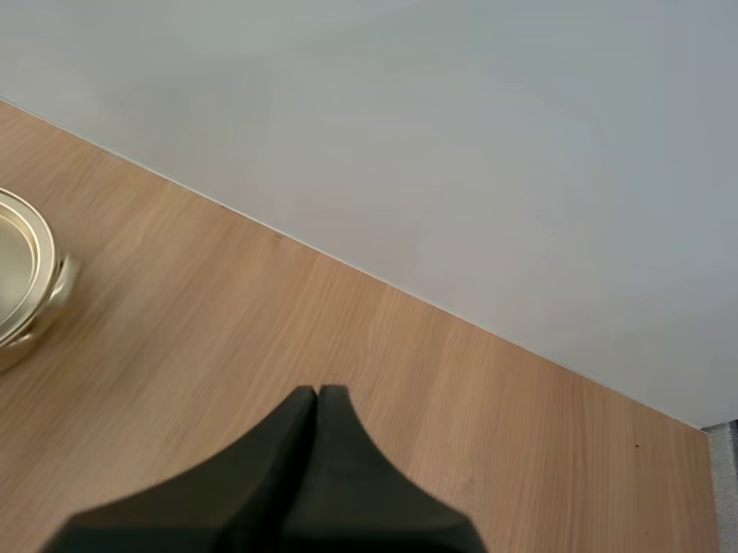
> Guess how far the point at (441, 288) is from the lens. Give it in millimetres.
470 millimetres.
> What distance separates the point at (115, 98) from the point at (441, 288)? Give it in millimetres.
365 millimetres.
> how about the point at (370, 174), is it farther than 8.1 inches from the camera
Yes.
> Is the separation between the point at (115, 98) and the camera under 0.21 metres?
No.
